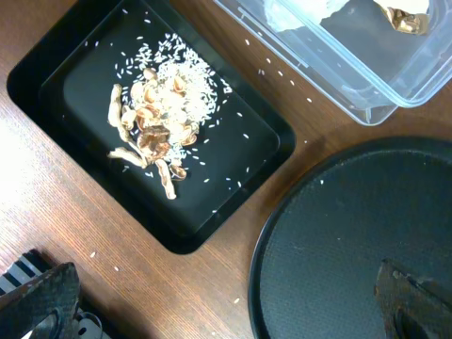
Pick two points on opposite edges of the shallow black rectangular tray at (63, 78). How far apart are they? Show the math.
Physical span ≈ 27.6 cm
Edges: (59, 20), (241, 203)
Span in pixels = sqrt((241 - 59)^2 + (203 - 20)^2) = 258 px
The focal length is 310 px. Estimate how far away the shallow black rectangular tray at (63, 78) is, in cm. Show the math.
Depth = focal length * physical span / span in pixels = 310 * 27.6 / 258 = 33.2 cm
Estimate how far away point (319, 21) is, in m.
0.348
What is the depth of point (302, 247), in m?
0.371
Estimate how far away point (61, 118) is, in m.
0.358
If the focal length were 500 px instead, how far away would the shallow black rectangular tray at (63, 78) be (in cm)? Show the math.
Depth = focal length * physical span / span in pixels = 500 * 27.6 / 258 = 53.5 cm
